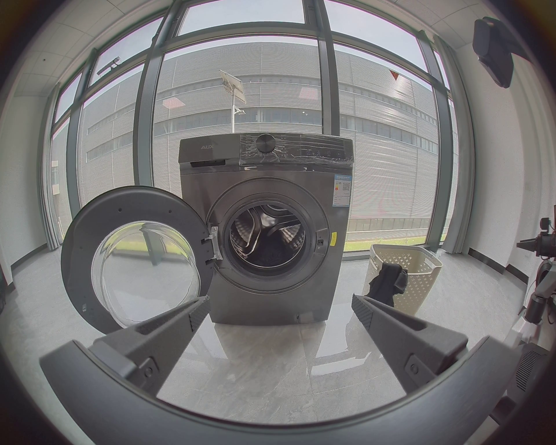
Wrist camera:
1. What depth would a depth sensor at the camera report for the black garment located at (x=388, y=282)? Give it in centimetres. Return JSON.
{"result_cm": 54.1}
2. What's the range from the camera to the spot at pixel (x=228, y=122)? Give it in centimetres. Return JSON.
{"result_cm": 96.8}
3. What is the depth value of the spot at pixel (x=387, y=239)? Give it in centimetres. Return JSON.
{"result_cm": 133.4}
